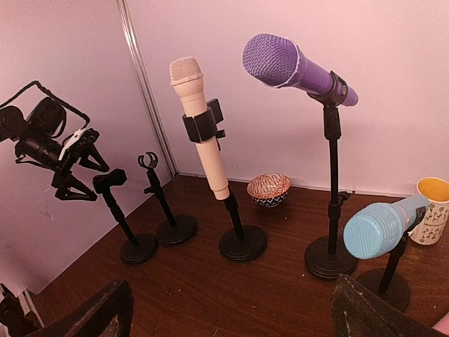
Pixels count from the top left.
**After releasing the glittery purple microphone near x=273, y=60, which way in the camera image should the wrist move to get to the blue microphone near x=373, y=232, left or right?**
Right.

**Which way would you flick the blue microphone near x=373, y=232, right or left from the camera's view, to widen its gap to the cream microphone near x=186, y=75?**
Right.

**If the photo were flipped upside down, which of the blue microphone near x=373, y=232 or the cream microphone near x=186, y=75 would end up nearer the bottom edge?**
The cream microphone.

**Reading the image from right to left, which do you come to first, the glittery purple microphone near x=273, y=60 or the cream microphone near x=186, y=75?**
The glittery purple microphone.

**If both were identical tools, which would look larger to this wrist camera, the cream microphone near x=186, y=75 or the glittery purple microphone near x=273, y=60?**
The glittery purple microphone.

